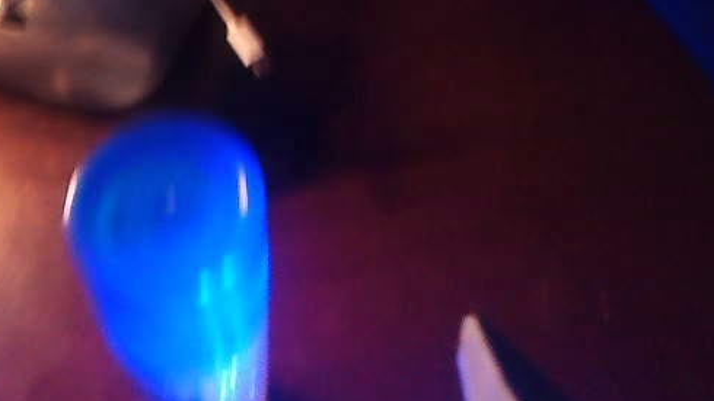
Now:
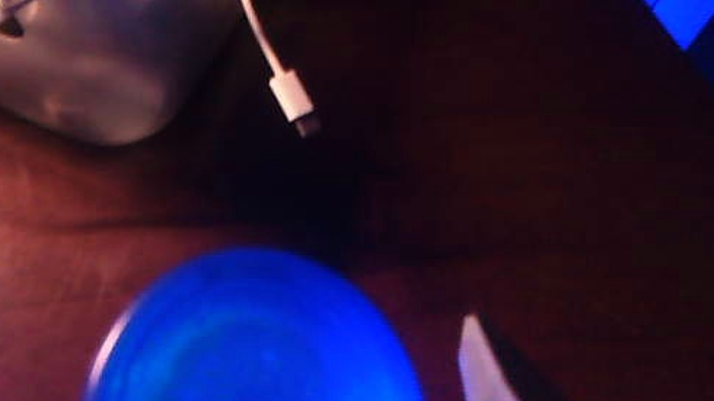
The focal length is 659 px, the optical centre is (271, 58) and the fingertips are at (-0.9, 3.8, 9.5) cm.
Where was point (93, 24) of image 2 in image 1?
[82, 8]
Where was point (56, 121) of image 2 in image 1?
[65, 96]
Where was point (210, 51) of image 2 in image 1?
[188, 19]
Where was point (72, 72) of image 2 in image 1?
[71, 52]
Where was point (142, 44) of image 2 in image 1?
[122, 20]
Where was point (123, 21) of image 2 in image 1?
[105, 2]
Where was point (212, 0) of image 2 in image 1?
out of view
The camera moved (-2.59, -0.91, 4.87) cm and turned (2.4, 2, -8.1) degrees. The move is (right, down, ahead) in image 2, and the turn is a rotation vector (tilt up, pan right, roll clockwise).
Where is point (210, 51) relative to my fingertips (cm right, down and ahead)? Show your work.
Same point in image 1: (188, 19)
Lens distortion: small
With the camera's turn undone = (188, 19) rotated by (-2.4, -2, 8.1) degrees = (169, 33)
Disparity in x = 169 - 210 = -41 px
Pixels from centre = 169 - 271 = -102 px
Depth = (focal length * move right - pixels from centre * move ahead) / disparity = (659 * (-2.59) - (-102) * 4.87) / (-41) = (-1706.81 - (-496.74)) / (-41) = -1210.07 / (-41) = 29.5 cm
Right of the camera = (x - centre x) * depth / focal length = (210 - 271) * 29.5 / 659 = -2.7 cm
Down from the camera = (y - centre y) * depth / focal length = (51 - 58) * 29.5 / 659 = -0.3 cm
From the fingertips = (right, down, depth) - fingertips = (-2.7, -0.3, 29.5) - (-0.9, 3.8, 9.5) = (-1.8, -4.1, 20.0) cm
Between the fingers? no
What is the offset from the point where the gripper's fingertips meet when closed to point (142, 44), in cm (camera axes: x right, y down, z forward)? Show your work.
Same point in image 1: (122, 20)
Lens distortion: small
With the camera's turn undone = (122, 20) rotated by (-2.4, -2, 8.1) degrees = (103, 25)
Disparity in x = 103 - 142 = -39 px
Pixels from centre = 103 - 271 = -168 px
Depth = (focal length * move right - pixels from centre * move ahead) / disparity = (659 * (-2.59) - (-168) * 4.87) / (-39) = (-1706.81 - (-818.16)) / (-39) = -888.65 / (-39) = 22.8 cm
Right of the camera = (x - centre x) * depth / focal length = (142 - 271) * 22.8 / 659 = -4.5 cm
Down from the camera = (y - centre y) * depth / focal length = (44 - 58) * 22.8 / 659 = -0.5 cm
From the fingertips = (right, down, depth) - fingertips = (-4.5, -0.5, 22.8) - (-0.9, 3.8, 9.5) = (-3.6, -4.3, 13.3) cm
Between the fingers? no
